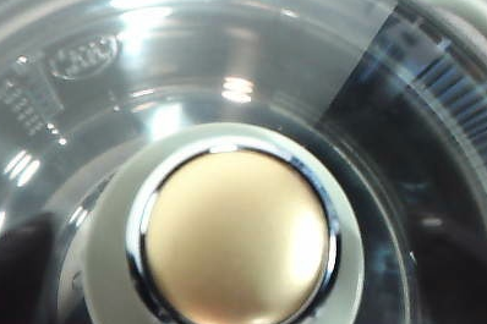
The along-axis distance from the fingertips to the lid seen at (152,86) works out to 3.7 inches.
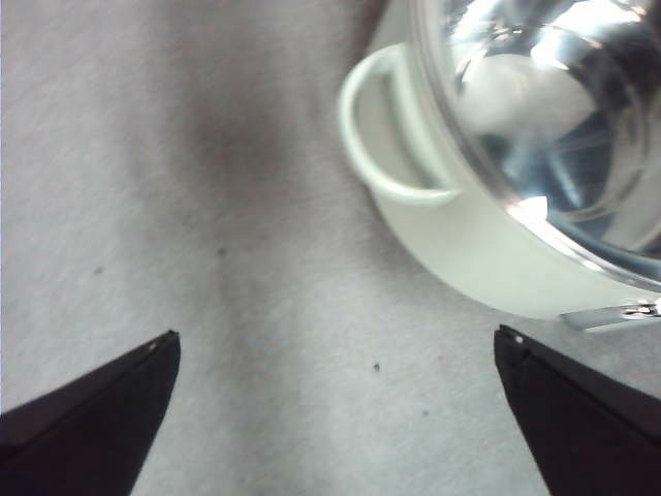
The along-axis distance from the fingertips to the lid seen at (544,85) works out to 9.8 inches.
